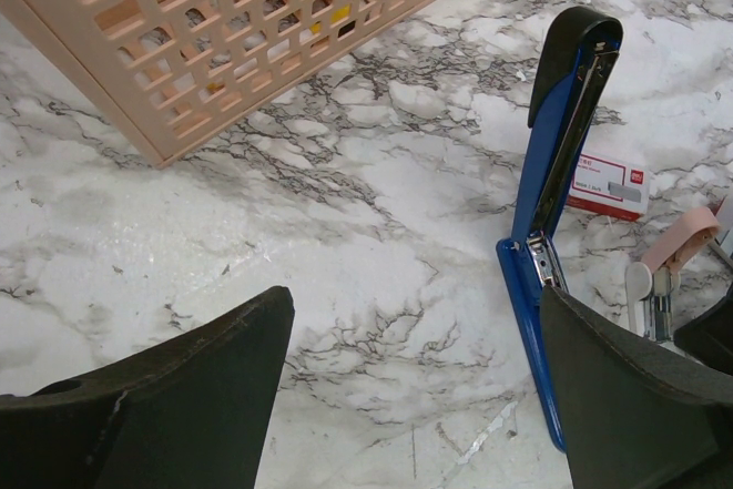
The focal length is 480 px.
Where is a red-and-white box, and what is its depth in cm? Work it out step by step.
Position in the image: (608, 192)
Edges: (603, 215), (619, 160)
Apparent span = √((619 − 603)² + (215 − 160)²) = 57 px
Actual span ≈ 4.1 cm
Depth = focal length × actual span ÷ apparent span = 480 × 4.1 ÷ 57 = 34.5 cm
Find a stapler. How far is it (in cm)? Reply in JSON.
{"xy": [584, 33], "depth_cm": 20.3}
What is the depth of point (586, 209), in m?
0.351
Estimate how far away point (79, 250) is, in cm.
25.8
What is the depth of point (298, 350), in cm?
28.3
